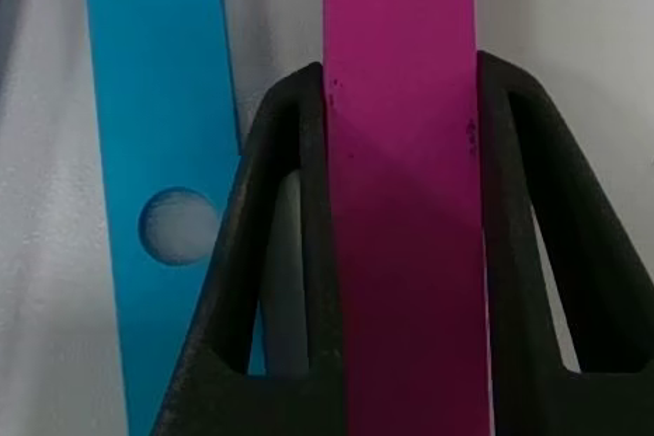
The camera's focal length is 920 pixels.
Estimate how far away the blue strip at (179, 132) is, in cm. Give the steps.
Physical span ≈ 1.8 cm
Edges: (100, 140), (236, 127)
Apparent span = √((236 - 100)² + (140 - 127)²) = 137 px
Depth = focal length × physical span / apparent span = 920 × 1.8 / 137 = 12.1 cm
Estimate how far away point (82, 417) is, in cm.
11.1
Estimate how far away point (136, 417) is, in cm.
11.1
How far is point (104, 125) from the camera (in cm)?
11.8
